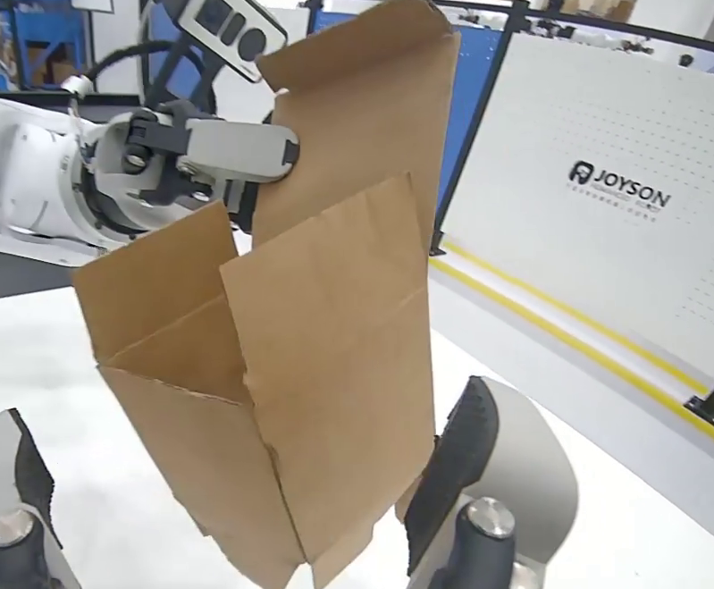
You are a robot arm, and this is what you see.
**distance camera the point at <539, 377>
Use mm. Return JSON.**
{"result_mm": 1784}

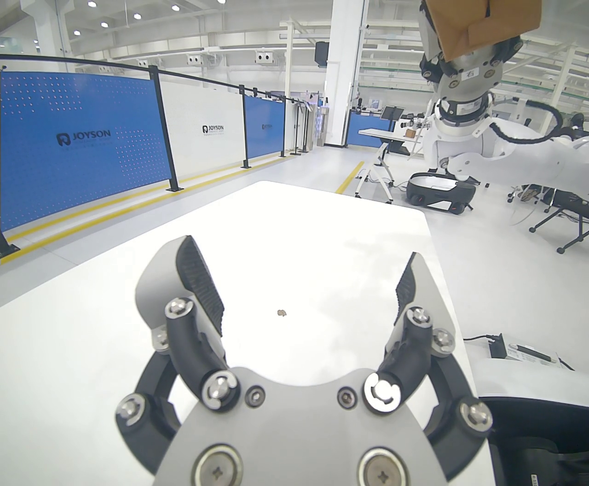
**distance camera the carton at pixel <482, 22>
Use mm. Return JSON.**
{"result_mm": 154}

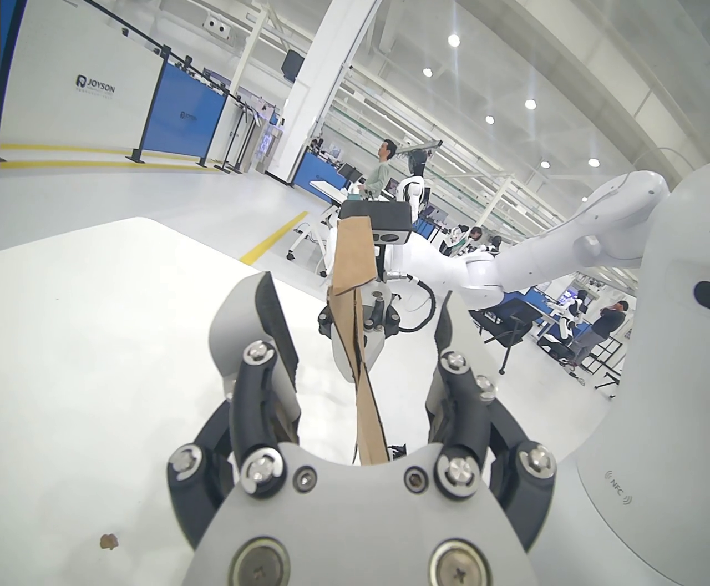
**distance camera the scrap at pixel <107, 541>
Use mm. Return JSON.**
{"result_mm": 181}

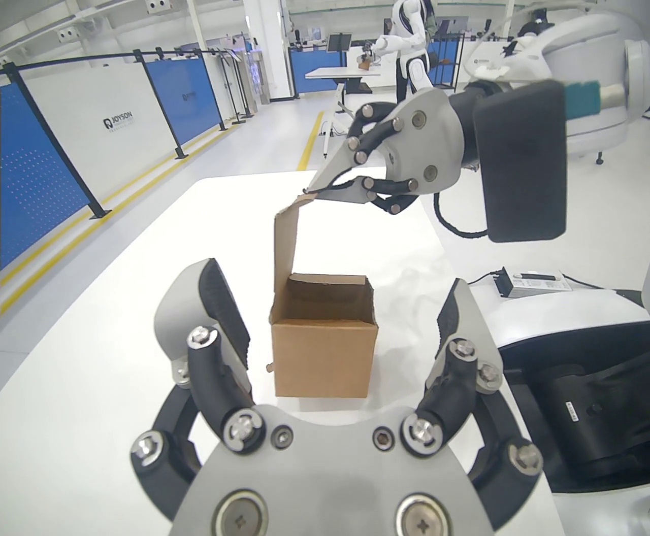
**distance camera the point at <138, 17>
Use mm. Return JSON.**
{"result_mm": 3607}

